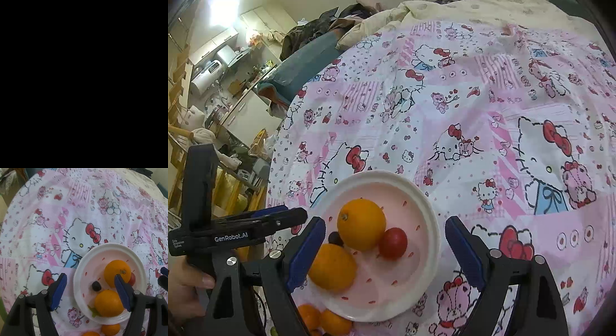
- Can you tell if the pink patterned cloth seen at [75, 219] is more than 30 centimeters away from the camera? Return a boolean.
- False
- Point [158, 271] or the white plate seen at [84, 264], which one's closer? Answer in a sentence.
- Weighing the white plate seen at [84, 264] against point [158, 271] for camera distance, the nearer is the white plate seen at [84, 264].
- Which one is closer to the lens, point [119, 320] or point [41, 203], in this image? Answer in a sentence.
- Comparing point [119, 320] and point [41, 203], the smaller distance from the camera belongs to point [119, 320].
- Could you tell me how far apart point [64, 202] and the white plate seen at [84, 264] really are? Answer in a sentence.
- From point [64, 202] to the white plate seen at [84, 264] it is 19.2 centimeters.
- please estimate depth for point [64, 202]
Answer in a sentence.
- The scene depth at point [64, 202] is 22.5 centimeters.
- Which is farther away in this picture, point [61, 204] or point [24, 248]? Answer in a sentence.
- As for point [61, 204] and point [24, 248], the farther away is point [61, 204].
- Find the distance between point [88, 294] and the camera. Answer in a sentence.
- The camera sees point [88, 294] at a depth of 17.0 centimeters.
